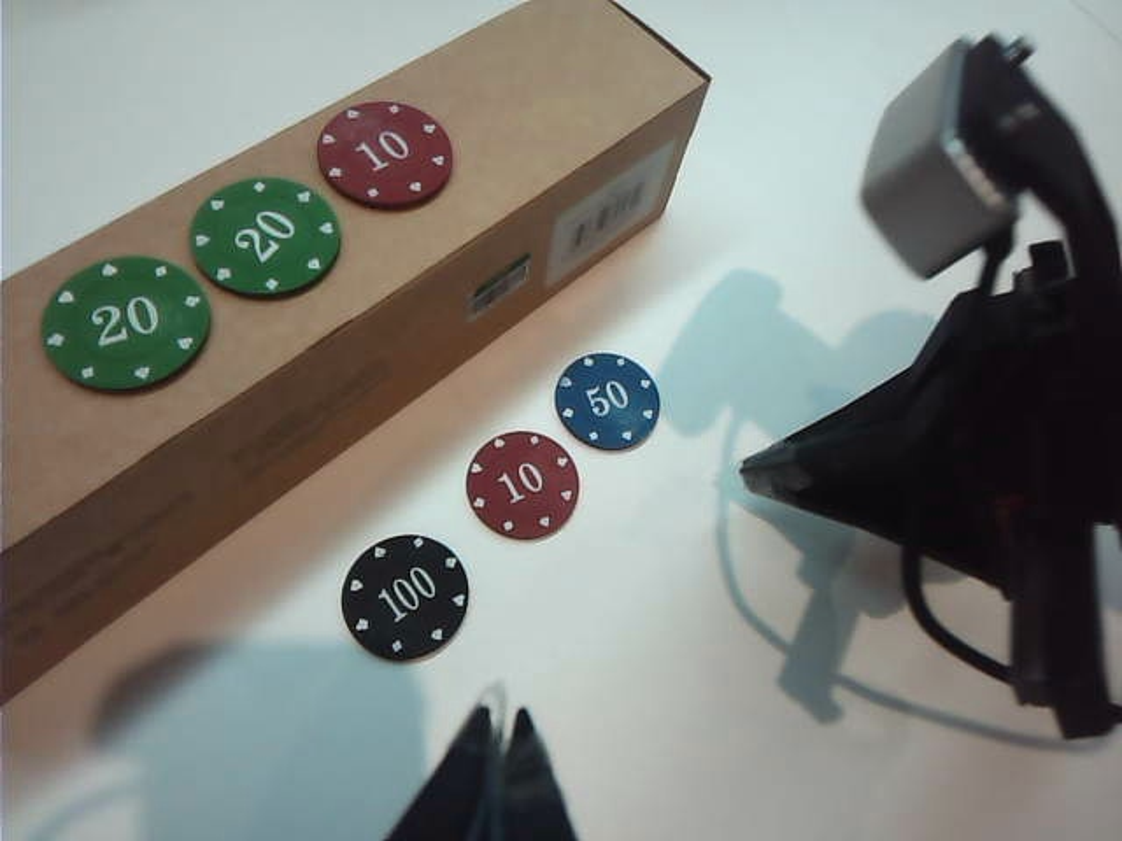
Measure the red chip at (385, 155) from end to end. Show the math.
Physical size ≈ 3.8 cm
Endpoints: (318, 155), (451, 155)
Size in pixels = 451 - 318 = 133 px
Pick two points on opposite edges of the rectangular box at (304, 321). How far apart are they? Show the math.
Physical size ≈ 8.9 cm
Endpoints: (198, 177), (379, 421)
Size in pixels = sqrt((379 - 198)^2 + (421 - 177)^2) = 304 px
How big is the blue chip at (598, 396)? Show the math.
Physical size ≈ 3.8 cm
Endpoints: (562, 378), (654, 424)
Size in pixels = sqrt((654 - 562)^2 + (424 - 378)^2) = 103 px
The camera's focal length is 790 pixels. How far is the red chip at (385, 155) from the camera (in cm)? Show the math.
Distance = focal length * physical size / size in pixels = 790 * 3.8 / 133 = 22.6 cm
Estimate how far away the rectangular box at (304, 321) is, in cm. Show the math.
Distance = focal length * physical size / size in pixels = 790 * 8.9 / 304 = 23.1 cm
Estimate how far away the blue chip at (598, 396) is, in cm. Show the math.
Distance = focal length * physical size / size in pixels = 790 * 3.8 / 103 = 29.1 cm
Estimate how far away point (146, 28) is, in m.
0.33
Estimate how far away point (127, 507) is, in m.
0.20
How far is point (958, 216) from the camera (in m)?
0.17
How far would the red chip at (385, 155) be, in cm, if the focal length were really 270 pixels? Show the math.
Distance = focal length * physical size / size in pixels = 270 * 3.8 / 133 = 7.7 cm
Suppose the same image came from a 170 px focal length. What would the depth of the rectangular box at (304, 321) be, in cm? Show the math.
Distance = focal length * physical size / size in pixels = 170 * 8.9 / 304 = 5.0 cm
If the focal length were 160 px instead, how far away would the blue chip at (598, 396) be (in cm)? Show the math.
Distance = focal length * physical size / size in pixels = 160 * 3.8 / 103 = 5.9 cm
